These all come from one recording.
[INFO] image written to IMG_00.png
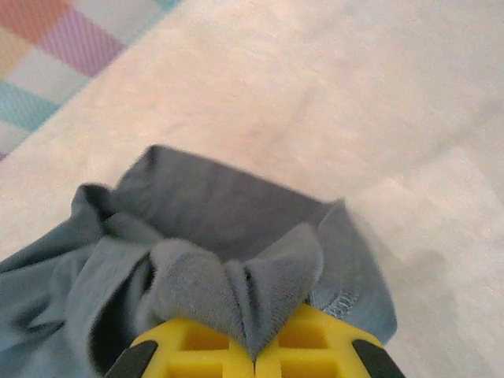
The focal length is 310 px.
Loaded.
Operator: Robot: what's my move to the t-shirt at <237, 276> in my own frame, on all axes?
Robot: The gripper-frame move from the fingertips to the t-shirt at <237, 276> is 0.4 cm to the left, 1.6 cm up and 0.4 cm back.
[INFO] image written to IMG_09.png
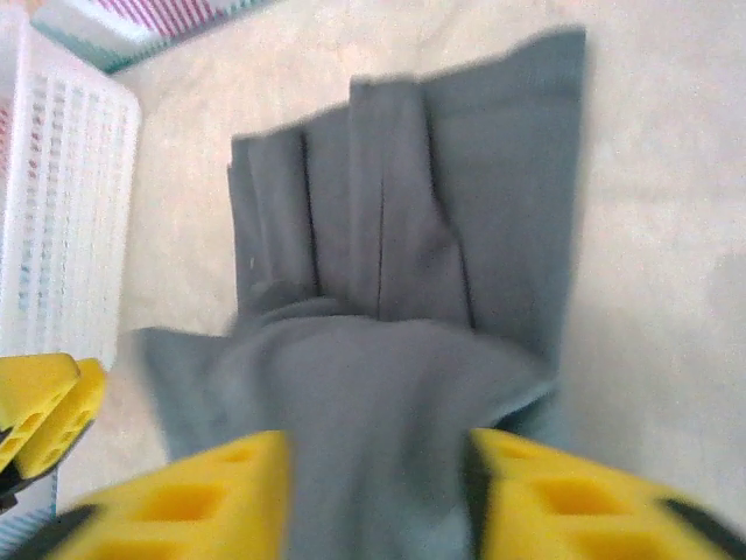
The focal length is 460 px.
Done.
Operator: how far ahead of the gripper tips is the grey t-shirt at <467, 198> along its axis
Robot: Along the tool axis, the grey t-shirt at <467, 198> sits beyond the tool tip by 14.7 cm.
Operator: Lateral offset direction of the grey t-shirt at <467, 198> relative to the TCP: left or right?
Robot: In this image, the grey t-shirt at <467, 198> sits on the gripper's right.
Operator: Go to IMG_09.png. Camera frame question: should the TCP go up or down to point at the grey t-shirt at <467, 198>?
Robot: In the camera picture, the jaws need to travel toward the grey t-shirt at <467, 198> by going up.
